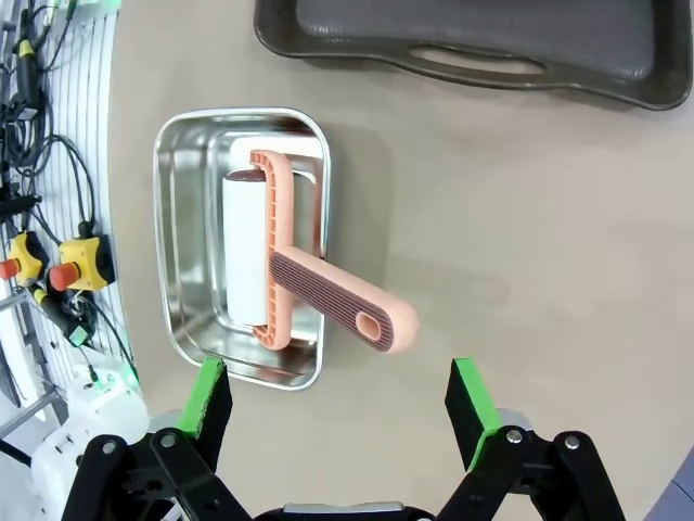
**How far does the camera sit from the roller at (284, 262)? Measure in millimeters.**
222 mm.

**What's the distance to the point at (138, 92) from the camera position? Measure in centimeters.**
29.3 cm.

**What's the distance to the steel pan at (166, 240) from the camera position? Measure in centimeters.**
26.0 cm.

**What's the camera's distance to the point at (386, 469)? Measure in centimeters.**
33.1 cm.

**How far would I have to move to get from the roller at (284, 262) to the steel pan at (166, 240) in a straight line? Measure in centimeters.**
10.2 cm.

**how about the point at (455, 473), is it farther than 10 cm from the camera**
Yes.

